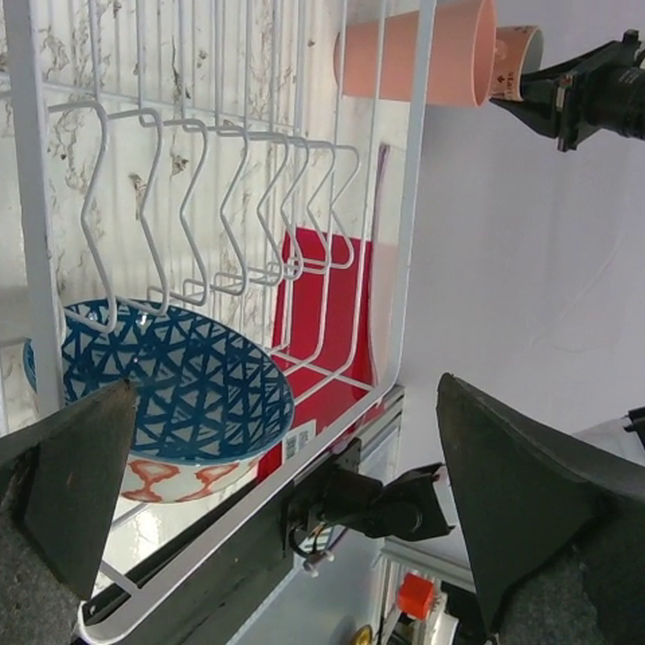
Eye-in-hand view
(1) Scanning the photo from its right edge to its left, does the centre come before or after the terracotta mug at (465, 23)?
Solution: after
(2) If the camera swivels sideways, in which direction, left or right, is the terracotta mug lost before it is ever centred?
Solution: left
